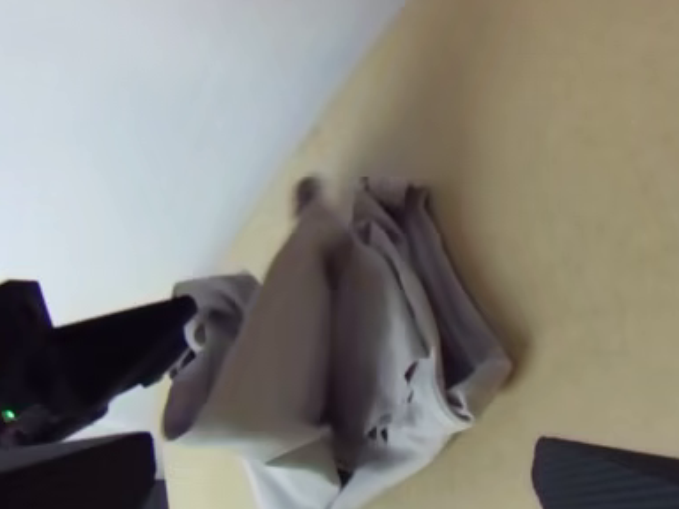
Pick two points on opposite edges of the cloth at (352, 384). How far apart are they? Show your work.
Physical size ≈ 16.6 cm
Endpoints: (267, 278), (419, 468)
Size in pixels = √((419 - 267)² + (468 - 278)²) = 243 px
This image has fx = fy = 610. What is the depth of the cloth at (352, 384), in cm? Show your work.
Depth = focal length × physical size / size in pixels = 610 × 16.6 / 243 = 41.7 cm
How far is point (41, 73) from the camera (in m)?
0.48
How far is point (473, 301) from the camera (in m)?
0.38
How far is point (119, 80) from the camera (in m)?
0.51
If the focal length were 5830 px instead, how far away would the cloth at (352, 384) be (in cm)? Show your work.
Depth = focal length × physical size / size in pixels = 5830 × 16.6 / 243 = 398.3 cm
